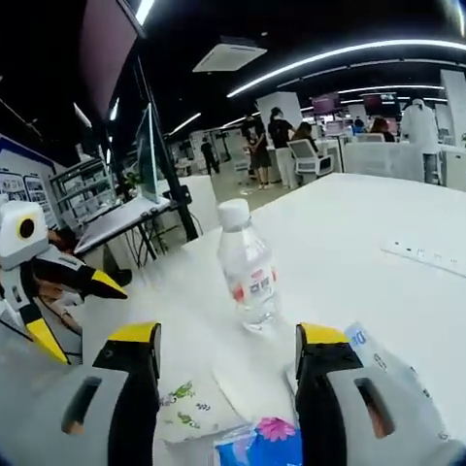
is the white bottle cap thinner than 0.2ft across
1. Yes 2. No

1

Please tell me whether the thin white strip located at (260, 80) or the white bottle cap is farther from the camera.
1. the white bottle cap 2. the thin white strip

2

